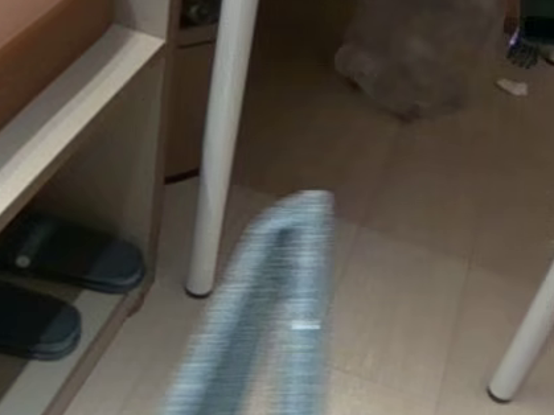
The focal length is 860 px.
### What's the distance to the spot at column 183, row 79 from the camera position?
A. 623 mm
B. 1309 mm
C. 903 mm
B

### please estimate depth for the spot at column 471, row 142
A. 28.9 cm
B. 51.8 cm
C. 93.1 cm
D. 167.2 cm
D

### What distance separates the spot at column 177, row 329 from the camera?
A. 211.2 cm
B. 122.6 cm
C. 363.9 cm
B

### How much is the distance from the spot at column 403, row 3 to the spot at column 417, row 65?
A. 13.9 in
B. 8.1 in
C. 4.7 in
C

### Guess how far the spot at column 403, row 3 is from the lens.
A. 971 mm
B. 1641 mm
B

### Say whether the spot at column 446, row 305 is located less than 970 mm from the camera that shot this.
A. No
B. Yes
A

